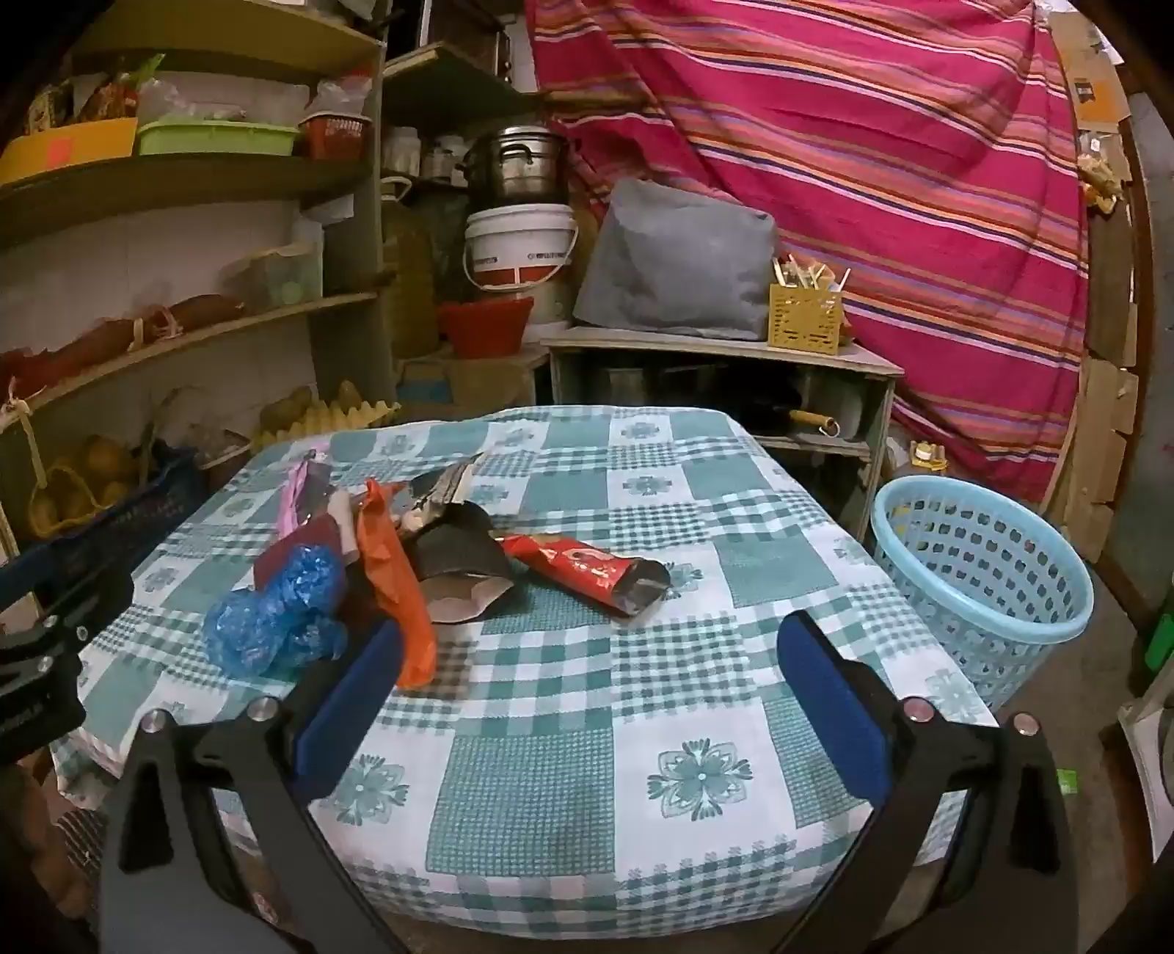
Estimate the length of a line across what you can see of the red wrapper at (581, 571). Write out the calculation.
Real span ≈ 10.5 cm
Edges: (505, 552), (663, 593)
Span in pixels = √((663 − 505)² + (593 − 552)²) = 163 px
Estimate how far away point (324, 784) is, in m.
0.059
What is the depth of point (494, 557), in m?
0.276
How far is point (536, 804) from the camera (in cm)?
16.1
